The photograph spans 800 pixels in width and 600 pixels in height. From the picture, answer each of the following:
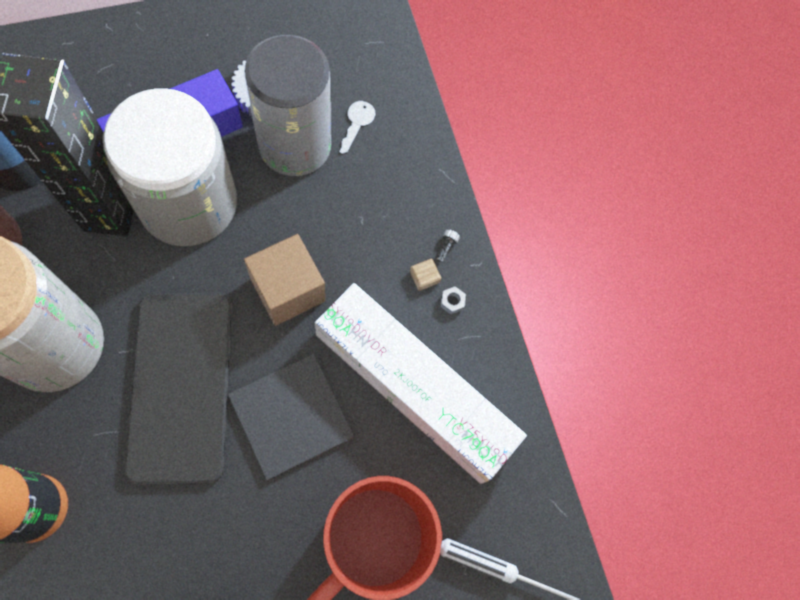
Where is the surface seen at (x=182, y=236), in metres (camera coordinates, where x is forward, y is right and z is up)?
(0.629, -0.183, 0.054)

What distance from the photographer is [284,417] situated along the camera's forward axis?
0.610m

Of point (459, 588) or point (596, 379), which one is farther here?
point (596, 379)

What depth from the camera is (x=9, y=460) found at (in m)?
0.589

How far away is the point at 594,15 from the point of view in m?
1.667

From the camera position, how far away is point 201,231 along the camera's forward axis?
0.630m

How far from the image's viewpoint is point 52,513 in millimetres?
553

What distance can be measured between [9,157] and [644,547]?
1.175 meters

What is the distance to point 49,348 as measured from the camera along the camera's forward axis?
52.7 centimetres

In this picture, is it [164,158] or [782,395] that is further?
[782,395]

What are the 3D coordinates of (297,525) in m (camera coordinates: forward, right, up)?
(0.592, -0.081, -0.179)

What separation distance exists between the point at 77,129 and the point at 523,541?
1.503 ft

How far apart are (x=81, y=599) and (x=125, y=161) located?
0.330 m

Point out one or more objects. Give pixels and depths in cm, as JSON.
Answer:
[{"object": "cube", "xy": [286, 279], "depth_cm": 60.2}, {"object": "box", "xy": [61, 141], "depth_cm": 49.7}]

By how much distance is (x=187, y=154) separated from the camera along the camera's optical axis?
1.805ft

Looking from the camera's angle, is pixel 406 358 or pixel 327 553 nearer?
pixel 327 553

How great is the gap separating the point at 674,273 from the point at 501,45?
0.613 metres

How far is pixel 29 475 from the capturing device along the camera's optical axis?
1.747ft
